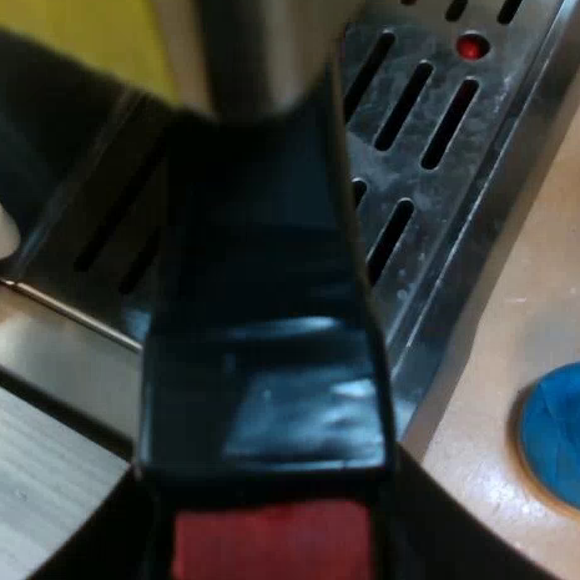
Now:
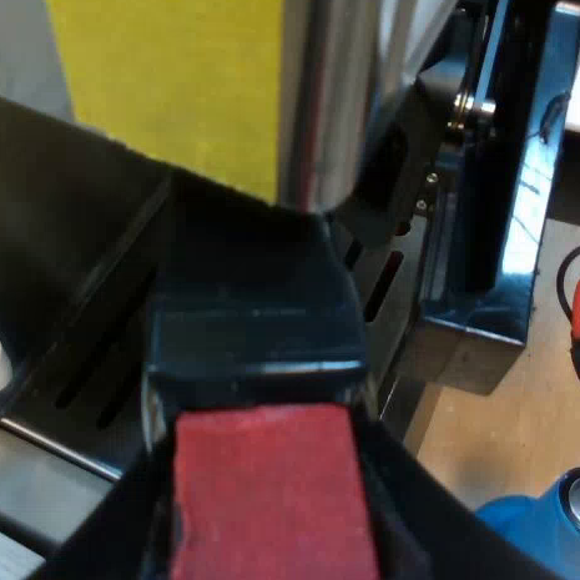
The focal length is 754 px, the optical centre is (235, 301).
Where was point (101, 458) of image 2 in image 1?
[125, 326]
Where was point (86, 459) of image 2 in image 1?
[111, 329]
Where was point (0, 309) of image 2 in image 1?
[1, 165]
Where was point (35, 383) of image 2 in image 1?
[53, 242]
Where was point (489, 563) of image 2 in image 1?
on the gripper
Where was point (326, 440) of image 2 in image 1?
moved
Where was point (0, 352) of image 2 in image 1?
[1, 213]
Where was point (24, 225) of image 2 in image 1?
[17, 63]
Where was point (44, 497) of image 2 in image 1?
[67, 365]
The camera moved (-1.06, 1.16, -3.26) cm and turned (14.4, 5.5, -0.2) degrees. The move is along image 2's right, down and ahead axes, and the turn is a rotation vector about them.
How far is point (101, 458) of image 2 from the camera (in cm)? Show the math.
Match in image 1: (125, 326)
Lens distortion: small
Without the rotation = (125, 326) rotated by (-14.4, -5.5, 0.2) degrees = (43, 524)
Parallax in y = 524 - 458 = 66 px
Pixels from centre = 524 - 301 = 223 px
Depth = (focal length * move down - pixels from centre * move ahead) / parallax = (754 * 1.16 - 223 * (-3.26)) / 66 = (874.64 - (-726.98)) / 66 = 1601.62 / 66 = 24.3 cm
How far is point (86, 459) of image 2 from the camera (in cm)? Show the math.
Match in image 1: (111, 329)
Lens distortion: small
Without the rotation = (111, 329) rotated by (-14.4, -5.5, 0.2) degrees = (27, 527)
Parallax in y = 527 - 459 = 68 px
Pixels from centre = 527 - 301 = 226 px
Depth = (focal length * move down - pixels from centre * move ahead) / parallax = (754 * 1.16 - 226 * (-3.26)) / 68 = (874.64 - (-736.76)) / 68 = 1611.4 / 68 = 23.7 cm
